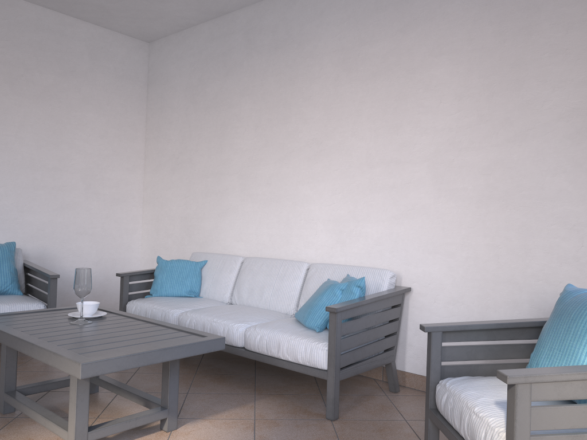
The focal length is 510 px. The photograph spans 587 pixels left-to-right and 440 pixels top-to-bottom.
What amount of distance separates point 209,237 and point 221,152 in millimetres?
778

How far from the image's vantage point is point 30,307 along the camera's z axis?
3.68 meters

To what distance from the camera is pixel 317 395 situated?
3.07 meters

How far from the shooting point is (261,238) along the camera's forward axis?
13.7 ft

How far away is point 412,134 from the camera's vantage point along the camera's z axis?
130 inches

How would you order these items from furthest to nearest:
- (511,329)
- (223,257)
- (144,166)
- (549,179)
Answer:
(144,166) > (223,257) > (549,179) > (511,329)

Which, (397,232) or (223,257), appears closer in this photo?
(397,232)

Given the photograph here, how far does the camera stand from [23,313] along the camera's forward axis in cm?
286

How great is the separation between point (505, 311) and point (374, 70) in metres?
1.80

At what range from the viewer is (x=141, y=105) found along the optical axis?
5307mm

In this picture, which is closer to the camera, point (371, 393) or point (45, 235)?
point (371, 393)

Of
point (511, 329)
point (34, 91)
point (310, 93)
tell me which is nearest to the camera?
point (511, 329)

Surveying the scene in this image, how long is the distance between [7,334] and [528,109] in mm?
2912

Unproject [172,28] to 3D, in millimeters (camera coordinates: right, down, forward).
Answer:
(-1171, -1861, 4934)

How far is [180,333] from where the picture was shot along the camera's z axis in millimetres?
2493

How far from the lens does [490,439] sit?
1641 millimetres

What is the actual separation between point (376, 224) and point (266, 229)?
1.04 metres

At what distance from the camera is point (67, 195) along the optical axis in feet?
15.5

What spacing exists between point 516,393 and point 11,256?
3793mm

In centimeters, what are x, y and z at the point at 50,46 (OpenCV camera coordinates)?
(-220, -157, 460)

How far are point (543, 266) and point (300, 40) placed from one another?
243 cm

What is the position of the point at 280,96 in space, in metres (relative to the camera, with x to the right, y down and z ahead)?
(-0.10, -0.99, 4.09)

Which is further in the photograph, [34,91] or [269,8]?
[34,91]
